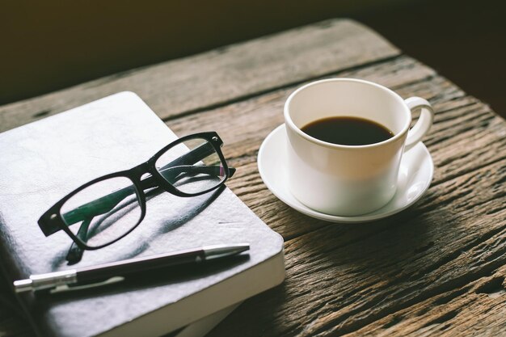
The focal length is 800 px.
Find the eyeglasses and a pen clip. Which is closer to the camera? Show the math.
Eyeglasses: at (132, 187), depth ≈ 54.8 cm
Pen clip: at (86, 286), depth ≈ 48.3 cm
Comparison: 48.3 < 54.8
Closer: pen clip
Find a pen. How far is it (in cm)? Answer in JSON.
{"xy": [125, 267], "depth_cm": 48.5}
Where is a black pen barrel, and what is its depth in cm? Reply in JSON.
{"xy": [137, 266], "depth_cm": 48.7}
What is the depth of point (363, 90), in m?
0.61
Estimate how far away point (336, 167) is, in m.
0.54
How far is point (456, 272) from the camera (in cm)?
54.5
